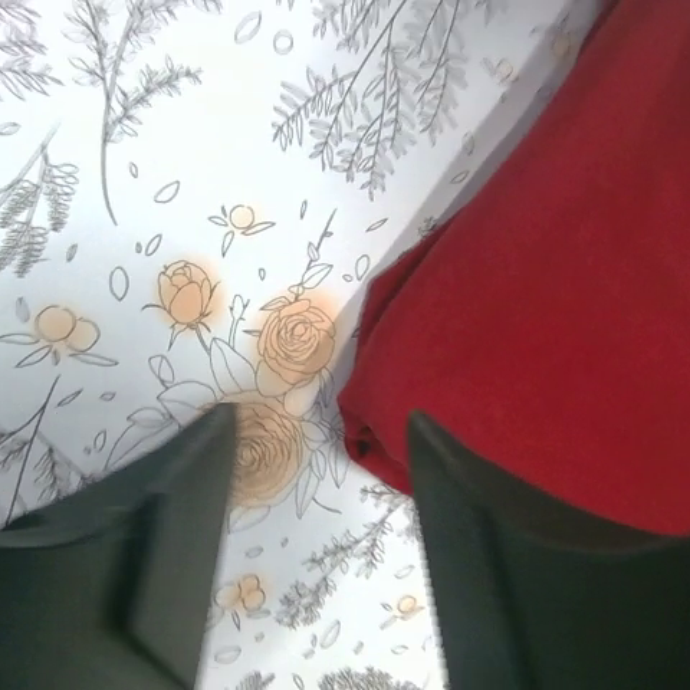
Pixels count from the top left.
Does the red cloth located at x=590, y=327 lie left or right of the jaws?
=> Right
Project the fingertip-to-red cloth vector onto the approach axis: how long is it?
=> About 71 mm
